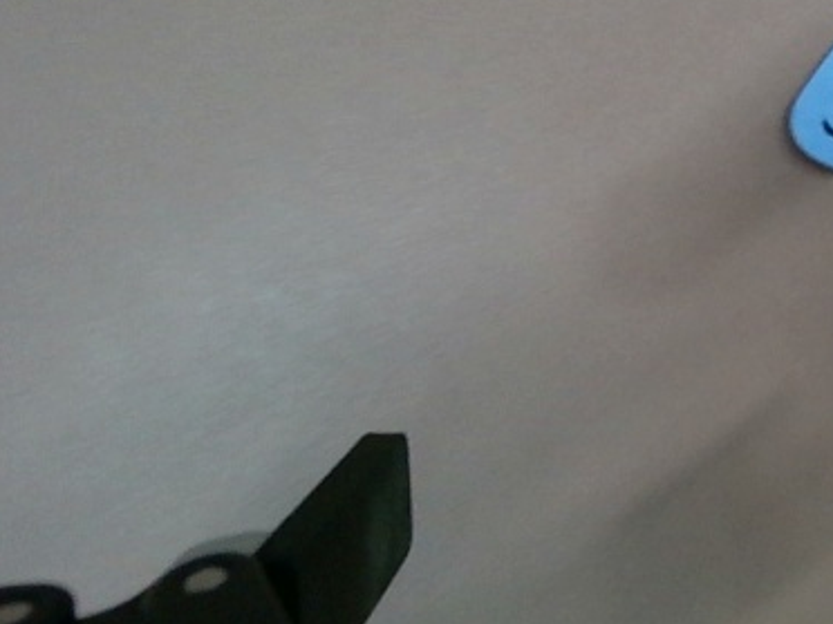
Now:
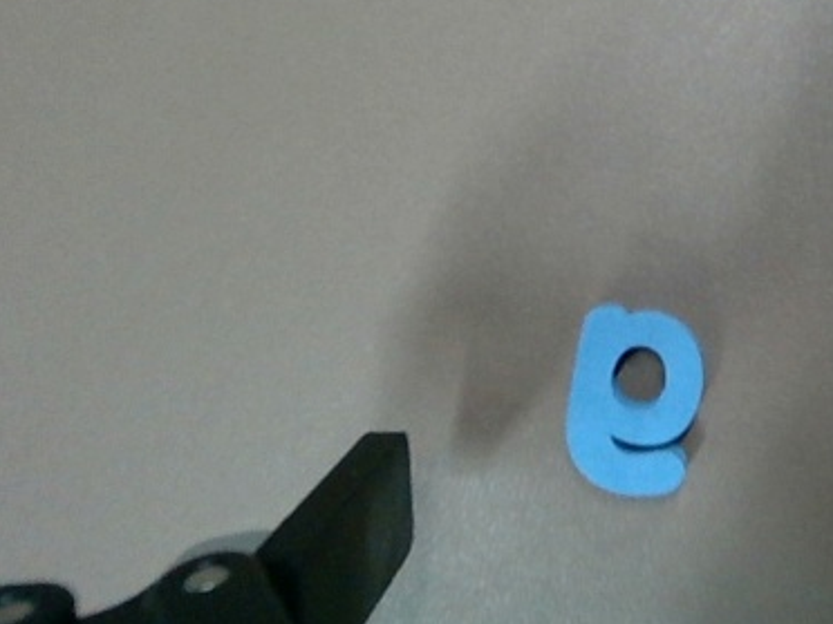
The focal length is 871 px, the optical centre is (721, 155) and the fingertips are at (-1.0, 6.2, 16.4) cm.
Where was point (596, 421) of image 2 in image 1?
[821, 105]
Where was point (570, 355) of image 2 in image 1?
[820, 59]
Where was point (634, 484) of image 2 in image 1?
[825, 155]
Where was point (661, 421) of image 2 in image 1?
out of view
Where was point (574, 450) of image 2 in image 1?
[799, 116]
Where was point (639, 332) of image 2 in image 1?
out of view
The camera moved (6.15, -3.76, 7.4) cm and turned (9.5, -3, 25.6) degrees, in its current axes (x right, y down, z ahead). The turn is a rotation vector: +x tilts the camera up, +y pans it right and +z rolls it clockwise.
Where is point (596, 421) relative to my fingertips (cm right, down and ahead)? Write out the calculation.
In image 1: (821, 105)
Lens distortion: small
Without the rotation = (821, 105) rotated by (-9.5, 3, -25.6) degrees = (866, 196)
Parallax in x = 866 − 596 = 270 px
Pixels from centre = 866 − 721 = 145 px
Depth = (focal length × move right − pixels from centre × move ahead) ÷ parallax = (871 × 6.15 − 145 × 7.4) ÷ 270 = (5356.65 − 1073) ÷ 270 = 4283.65 ÷ 270 = 15.9 cm
Right of the camera = (x − centre x) × depth ÷ focal length = (596 − 721) × 15.9 ÷ 871 = -2.3 cm
Down from the camera = (y − centre y) × depth ÷ focal length = (421 − 155) × 15.9 ÷ 871 = 4.9 cm
Offset = (right, down, depth) − fingertips = (-2.3, 4.9, 15.9) − (-1.0, 6.2, 16.4) = (-1.3, -1.3, -0.5) cm
Between the fingers? maybe
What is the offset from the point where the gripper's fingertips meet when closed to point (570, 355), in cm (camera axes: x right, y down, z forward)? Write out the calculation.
In image 1: (820, 59)
Lens distortion: small
Without the rotation = (820, 59) rotated by (-9.5, 3, -25.6) degrees = (845, 156)
Parallax in x = 845 − 570 = 275 px
Pixels from centre = 845 − 721 = 124 px
Depth = (focal length × move right − pixels from centre × move ahead) ÷ parallax = (871 × 6.15 − 124 × 7.4) ÷ 275 = (5356.65 − 917.6) ÷ 275 = 4439.05 ÷ 275 = 16.1 cm
Right of the camera = (x − centre x) × depth ÷ focal length = (570 − 721) × 16.1 ÷ 871 = -2.8 cm
Down from the camera = (y − centre y) × depth ÷ focal length = (355 − 155) × 16.1 ÷ 871 = 3.7 cm
Offset = (right, down, depth) − fingertips = (-2.8, 3.7, 16.1) − (-1.0, 6.2, 16.4) = (-1.8, -2.5, -0.3) cm
Between the fingers? no
